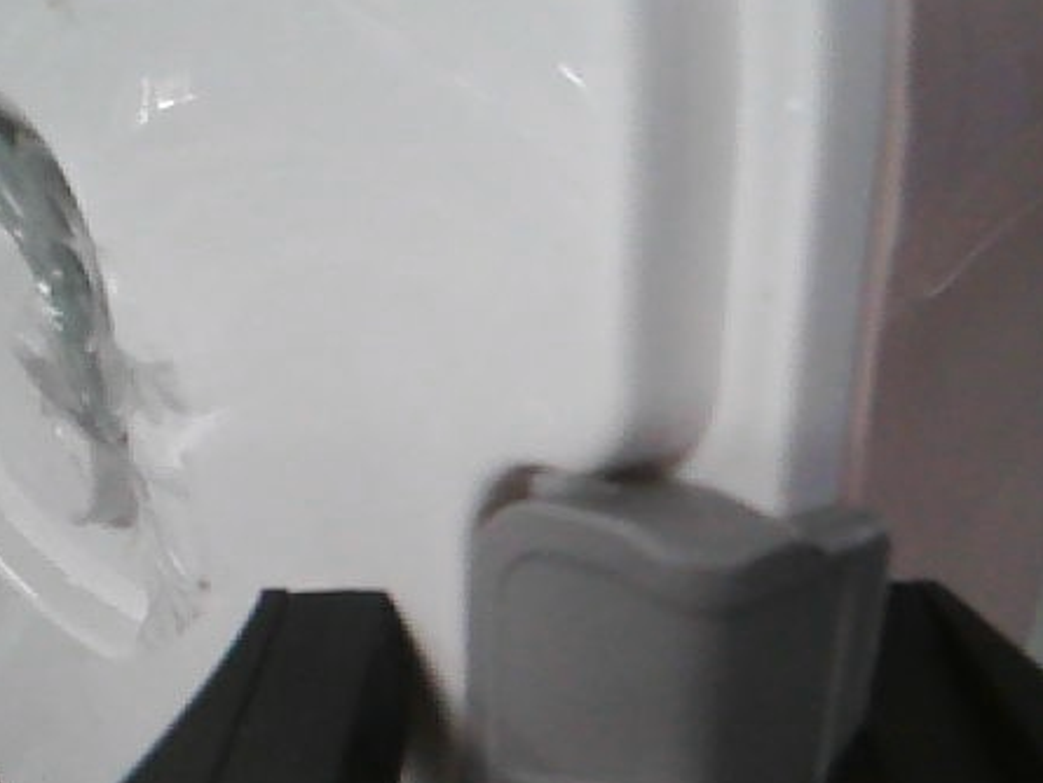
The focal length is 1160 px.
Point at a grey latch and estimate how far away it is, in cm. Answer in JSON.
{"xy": [676, 638], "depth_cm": 8.4}
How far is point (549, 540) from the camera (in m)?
0.092
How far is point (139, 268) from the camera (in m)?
0.142
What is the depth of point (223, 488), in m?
0.143
